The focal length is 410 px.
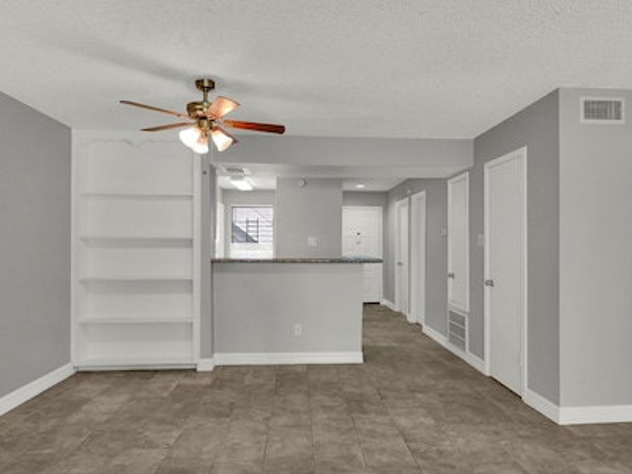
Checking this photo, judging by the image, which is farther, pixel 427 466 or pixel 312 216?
pixel 312 216

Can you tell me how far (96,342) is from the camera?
422cm

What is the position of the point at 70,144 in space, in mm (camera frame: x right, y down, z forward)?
(-2347, -884, 4005)

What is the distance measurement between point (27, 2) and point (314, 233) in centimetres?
435

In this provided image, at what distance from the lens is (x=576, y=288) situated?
2899 mm

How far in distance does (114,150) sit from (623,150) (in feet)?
14.6

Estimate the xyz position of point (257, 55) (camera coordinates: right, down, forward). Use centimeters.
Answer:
(-34, -107, 247)

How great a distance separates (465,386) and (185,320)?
2769 mm

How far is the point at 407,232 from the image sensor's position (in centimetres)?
702

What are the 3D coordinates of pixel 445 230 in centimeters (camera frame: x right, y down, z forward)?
(167, -8, 528)

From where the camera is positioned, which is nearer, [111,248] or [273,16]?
[273,16]

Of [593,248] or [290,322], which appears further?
[290,322]

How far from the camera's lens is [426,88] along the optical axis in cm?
297

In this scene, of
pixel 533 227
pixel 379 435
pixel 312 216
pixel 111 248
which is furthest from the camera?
pixel 312 216

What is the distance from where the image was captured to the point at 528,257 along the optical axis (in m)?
3.28

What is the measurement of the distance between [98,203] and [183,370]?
6.26ft

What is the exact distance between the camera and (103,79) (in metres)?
2.84

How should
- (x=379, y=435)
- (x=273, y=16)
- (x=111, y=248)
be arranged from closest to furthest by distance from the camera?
(x=273, y=16) → (x=379, y=435) → (x=111, y=248)

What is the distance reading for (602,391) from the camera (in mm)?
2888

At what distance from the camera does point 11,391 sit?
3185 millimetres

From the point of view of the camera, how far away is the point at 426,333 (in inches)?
226

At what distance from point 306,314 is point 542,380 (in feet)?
7.52

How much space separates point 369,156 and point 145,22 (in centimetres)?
262
